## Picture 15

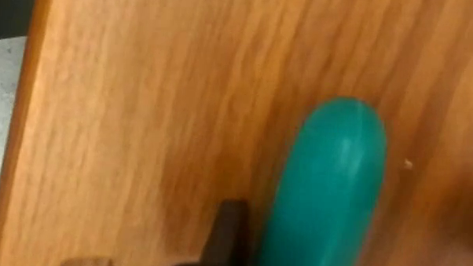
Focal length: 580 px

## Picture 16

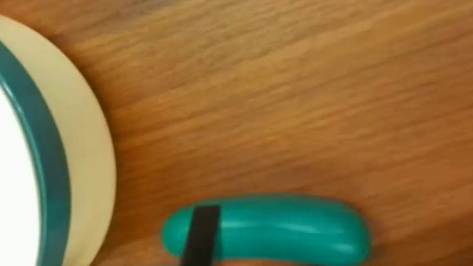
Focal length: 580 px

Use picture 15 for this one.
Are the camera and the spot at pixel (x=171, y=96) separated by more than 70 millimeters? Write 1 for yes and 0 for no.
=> 1
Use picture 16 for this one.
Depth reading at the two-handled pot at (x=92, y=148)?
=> Its depth is about 205 millimeters.
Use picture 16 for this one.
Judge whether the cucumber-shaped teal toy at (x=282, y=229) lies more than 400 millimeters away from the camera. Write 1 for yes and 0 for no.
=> 0
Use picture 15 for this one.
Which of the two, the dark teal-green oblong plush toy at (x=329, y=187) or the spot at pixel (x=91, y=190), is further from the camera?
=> It would be the spot at pixel (x=91, y=190).
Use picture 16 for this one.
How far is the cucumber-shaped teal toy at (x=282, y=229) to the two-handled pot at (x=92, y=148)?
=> I'd say 72 millimeters.
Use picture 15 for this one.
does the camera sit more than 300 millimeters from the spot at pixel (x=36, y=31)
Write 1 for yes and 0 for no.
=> 0
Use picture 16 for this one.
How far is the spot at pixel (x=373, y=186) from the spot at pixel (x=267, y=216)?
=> They're about 40 millimeters apart.
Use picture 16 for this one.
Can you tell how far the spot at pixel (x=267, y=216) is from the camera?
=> The camera is 195 millimeters from the spot at pixel (x=267, y=216).
